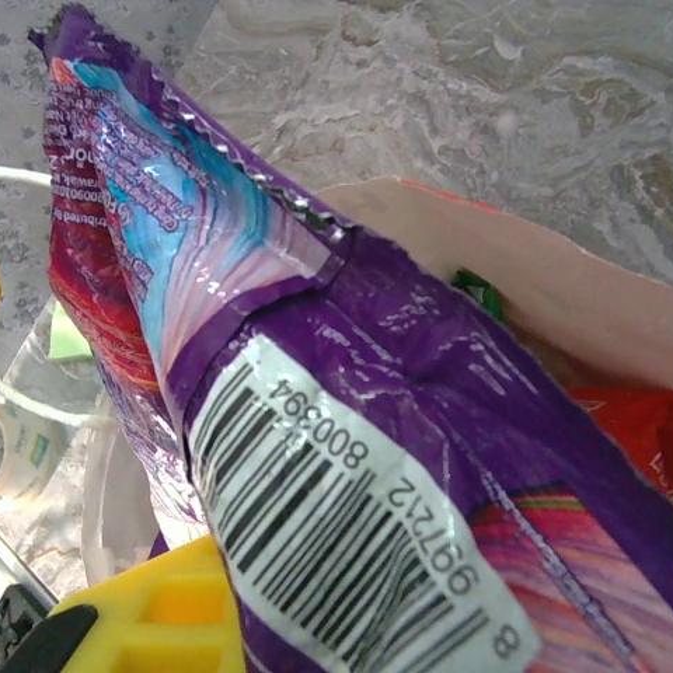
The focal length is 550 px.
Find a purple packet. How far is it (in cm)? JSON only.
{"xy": [397, 422], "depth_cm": 5.5}
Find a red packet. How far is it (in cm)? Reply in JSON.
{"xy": [656, 422], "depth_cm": 20.6}
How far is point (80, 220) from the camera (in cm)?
8.7
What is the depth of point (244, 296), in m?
0.06
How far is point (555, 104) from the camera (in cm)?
41.7
